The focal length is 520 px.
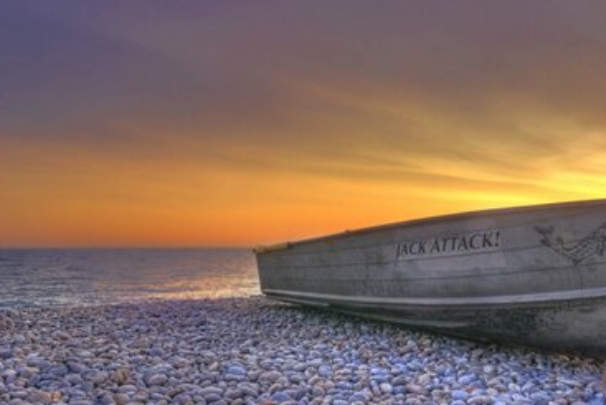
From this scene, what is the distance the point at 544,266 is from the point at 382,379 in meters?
2.05

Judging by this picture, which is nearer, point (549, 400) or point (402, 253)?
point (549, 400)

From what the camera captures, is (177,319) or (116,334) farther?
(177,319)

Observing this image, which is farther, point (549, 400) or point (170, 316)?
point (170, 316)

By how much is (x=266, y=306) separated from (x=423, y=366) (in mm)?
6536

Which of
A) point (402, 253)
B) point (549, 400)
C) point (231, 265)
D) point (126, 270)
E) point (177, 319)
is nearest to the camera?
point (549, 400)

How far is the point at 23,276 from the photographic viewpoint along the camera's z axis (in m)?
32.5

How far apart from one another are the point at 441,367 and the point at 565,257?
68.3 inches

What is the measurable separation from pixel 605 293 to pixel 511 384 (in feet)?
4.29

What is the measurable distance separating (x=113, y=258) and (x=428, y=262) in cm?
7381

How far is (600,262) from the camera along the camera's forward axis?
190 inches

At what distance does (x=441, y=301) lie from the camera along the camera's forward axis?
6347 millimetres

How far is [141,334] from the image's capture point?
8.00 meters

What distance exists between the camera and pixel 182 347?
682cm

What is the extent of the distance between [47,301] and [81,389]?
50.9 feet

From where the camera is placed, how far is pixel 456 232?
19.6ft

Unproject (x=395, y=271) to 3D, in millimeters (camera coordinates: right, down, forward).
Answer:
(1277, 964, 7022)

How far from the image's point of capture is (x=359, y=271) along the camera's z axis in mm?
7745

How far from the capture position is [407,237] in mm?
6687

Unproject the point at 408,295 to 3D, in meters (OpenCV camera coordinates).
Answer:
(1.43, 1.26, 6.87)

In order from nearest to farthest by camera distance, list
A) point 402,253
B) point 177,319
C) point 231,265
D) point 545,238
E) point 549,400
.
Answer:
point 549,400
point 545,238
point 402,253
point 177,319
point 231,265

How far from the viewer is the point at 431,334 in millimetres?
7092

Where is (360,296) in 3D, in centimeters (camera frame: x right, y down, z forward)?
(89, 145, 783)
